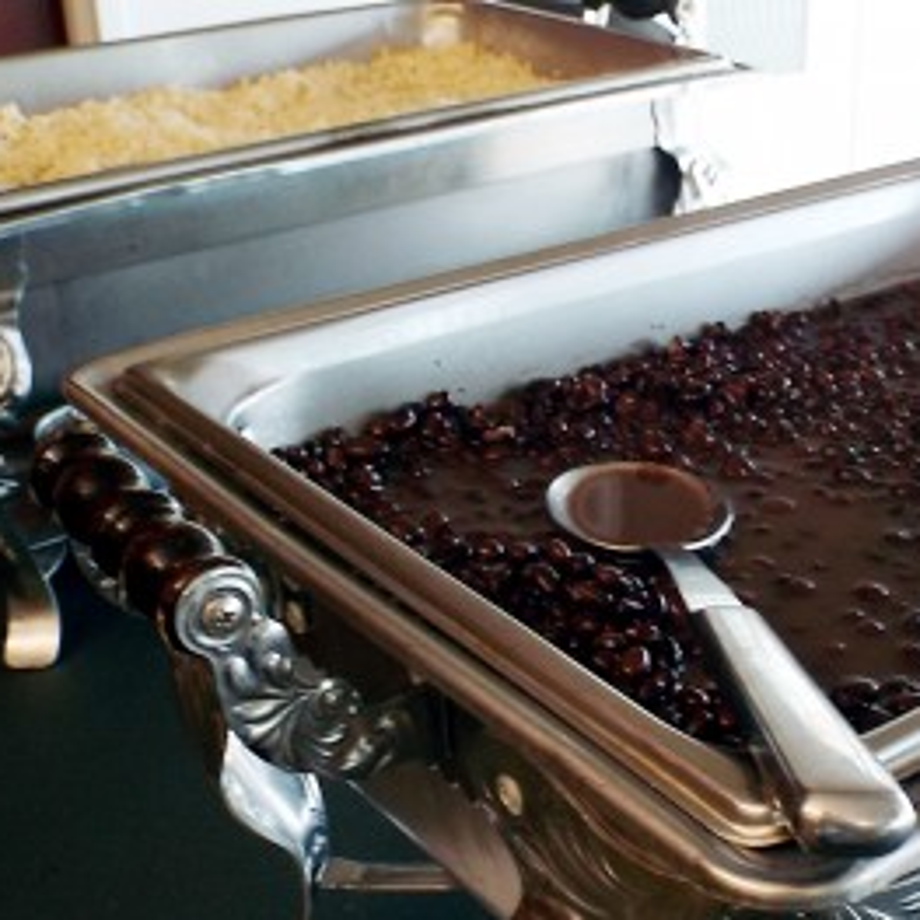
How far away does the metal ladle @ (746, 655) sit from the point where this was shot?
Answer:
~118.6 cm
